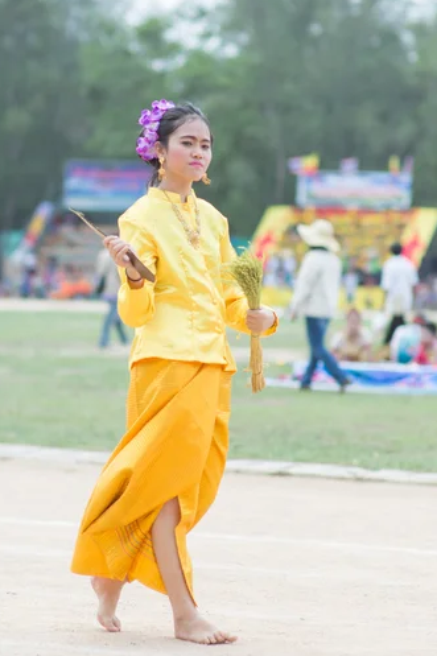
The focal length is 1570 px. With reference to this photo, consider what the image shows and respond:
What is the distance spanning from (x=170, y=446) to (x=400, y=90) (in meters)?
63.0

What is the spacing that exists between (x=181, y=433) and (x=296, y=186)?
63.8 metres

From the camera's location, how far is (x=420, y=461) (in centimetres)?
1095

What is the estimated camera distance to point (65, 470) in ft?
33.3

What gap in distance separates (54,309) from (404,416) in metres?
28.7

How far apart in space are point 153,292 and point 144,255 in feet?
0.44

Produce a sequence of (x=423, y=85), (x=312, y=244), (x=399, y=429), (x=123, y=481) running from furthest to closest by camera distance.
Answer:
(x=423, y=85) → (x=312, y=244) → (x=399, y=429) → (x=123, y=481)

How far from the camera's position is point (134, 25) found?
228 feet

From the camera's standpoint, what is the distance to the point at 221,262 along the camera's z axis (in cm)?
562

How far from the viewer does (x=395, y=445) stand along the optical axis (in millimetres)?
12038

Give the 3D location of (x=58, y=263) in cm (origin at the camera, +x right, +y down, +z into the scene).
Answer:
(-612, -248, 6013)

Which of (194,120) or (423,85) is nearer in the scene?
(194,120)

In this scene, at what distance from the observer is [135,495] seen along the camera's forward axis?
17.4ft

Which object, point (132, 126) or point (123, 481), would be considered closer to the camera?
point (123, 481)

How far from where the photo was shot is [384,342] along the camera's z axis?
66.6 ft

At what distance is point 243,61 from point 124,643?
6265cm

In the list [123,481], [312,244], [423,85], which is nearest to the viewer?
[123,481]

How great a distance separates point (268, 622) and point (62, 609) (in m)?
0.79

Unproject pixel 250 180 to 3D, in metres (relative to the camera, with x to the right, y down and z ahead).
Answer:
(1.35, -6.28, 66.64)

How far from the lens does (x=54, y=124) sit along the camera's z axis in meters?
70.2

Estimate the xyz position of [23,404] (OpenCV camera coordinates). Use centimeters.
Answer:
(-185, 73, 1486)

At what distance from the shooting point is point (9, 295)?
5559 centimetres

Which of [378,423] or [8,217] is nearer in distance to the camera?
[378,423]
